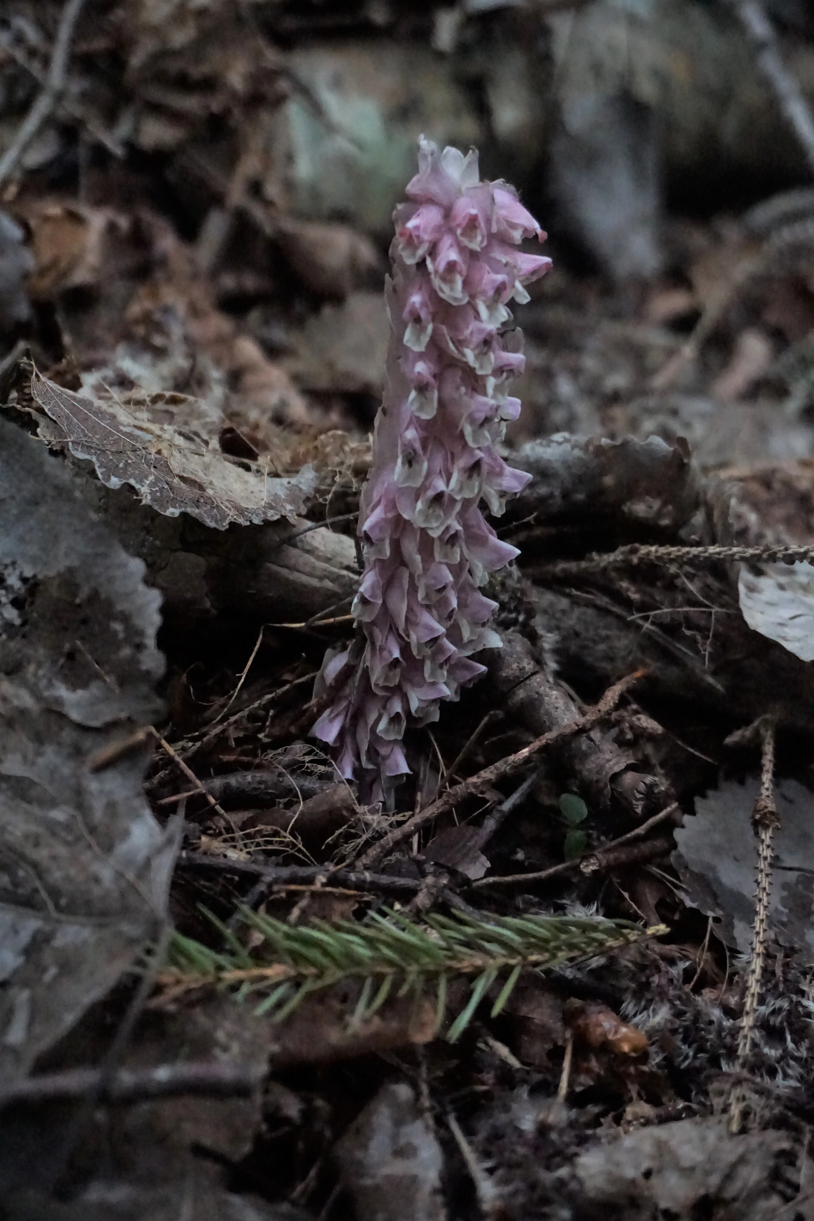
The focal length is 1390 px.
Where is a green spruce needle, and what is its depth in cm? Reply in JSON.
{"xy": [390, 957], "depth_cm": 22.4}
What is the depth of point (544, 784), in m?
0.283
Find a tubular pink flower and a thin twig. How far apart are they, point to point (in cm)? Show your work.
Tubular pink flower: pixel (434, 464), depth ≈ 25.2 cm
Thin twig: pixel (763, 896), depth ≈ 26.1 cm
Offset in the image plane ≈ 10.1 cm
Depth offset = 26.1 - 25.2 = 0.9 cm
Distance = √(offset in the image plane² + depth offset²) = √(10.1² + 0.9²) = 10.1 cm
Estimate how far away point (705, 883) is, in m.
0.269
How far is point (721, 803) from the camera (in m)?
0.286
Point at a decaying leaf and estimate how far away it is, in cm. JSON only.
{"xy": [165, 457], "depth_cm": 28.6}
